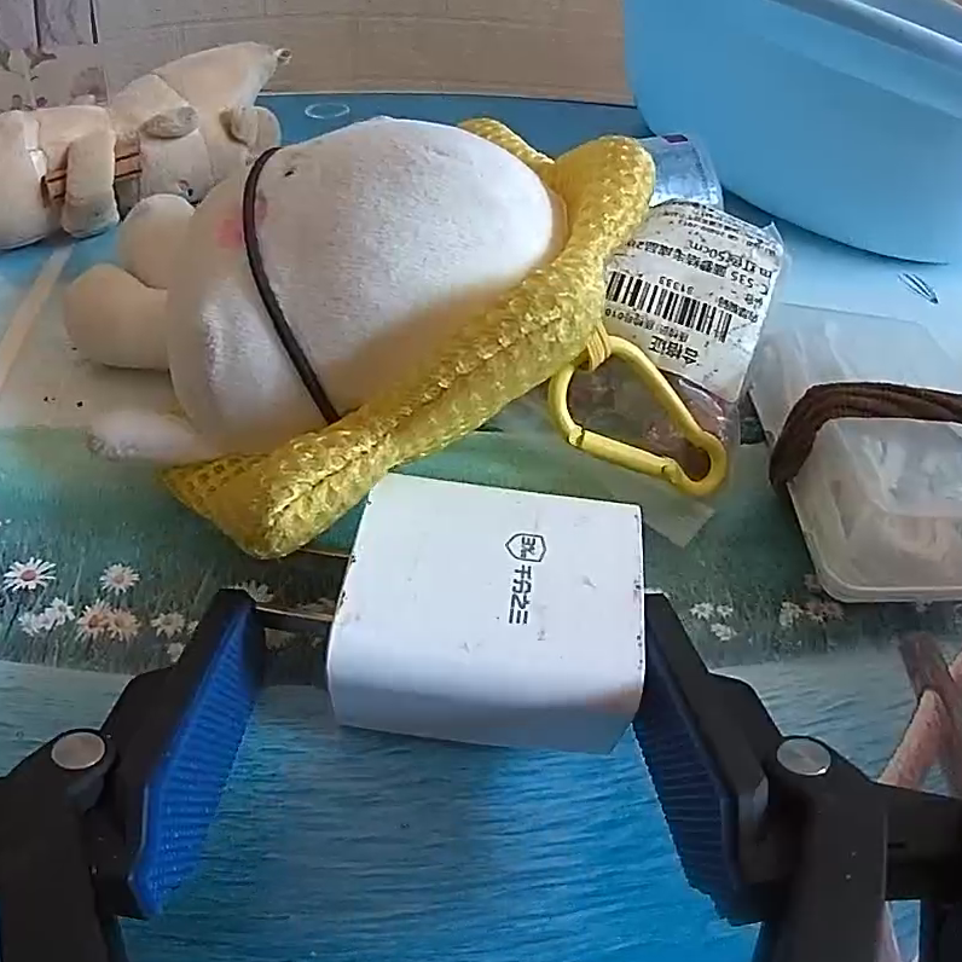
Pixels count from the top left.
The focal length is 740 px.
Which direction, left or right, in the image should the barcode-labelled packet at (x=699, y=296) be carried to place it onto the white charger block at (x=493, y=610)?
left
Suppose a cable pulls the white charger block at (x=493, y=610) and the barcode-labelled packet at (x=699, y=296) toward the lens at the same speed. Does the white charger block at (x=493, y=610) arrive first?
yes
Which of the white plush toy or the white charger block at (x=493, y=610) survives longer if the picture is cropped upward from its bottom?
the white plush toy
If a gripper meant to grasp the leftmost of the white charger block at (x=493, y=610) or the barcode-labelled packet at (x=699, y=296) in the image slipped onto the other one, which did it end up grasping?
the barcode-labelled packet
Is it correct to say that the barcode-labelled packet at (x=699, y=296) sits farther from the camera than the white charger block at (x=493, y=610)?
yes
